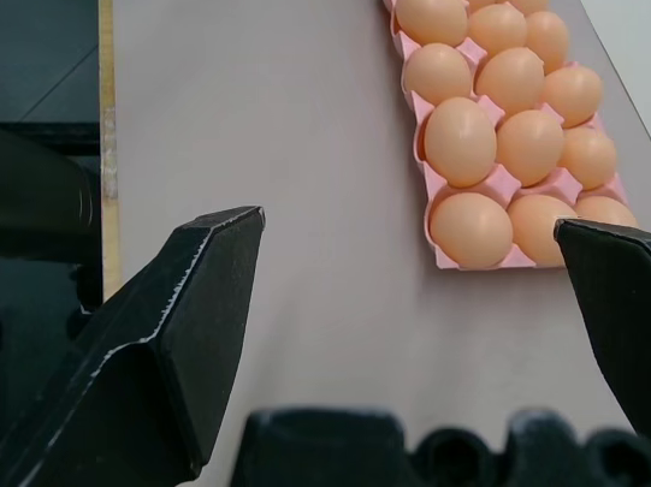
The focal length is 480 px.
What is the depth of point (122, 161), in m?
0.234
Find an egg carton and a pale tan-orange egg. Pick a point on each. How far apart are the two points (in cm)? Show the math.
Egg carton: at (560, 185), depth ≈ 27.2 cm
Pale tan-orange egg: at (472, 231), depth ≈ 22.9 cm
Gap in the image plane ≈ 6.2 cm
Depth gap = 27.2 - 22.9 = 4.3 cm
Distance = √(gap in the image plane² + depth gap²) = √(6.2² + 4.3²) = 7.5 cm
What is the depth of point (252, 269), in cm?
9.9
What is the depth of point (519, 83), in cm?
28.2
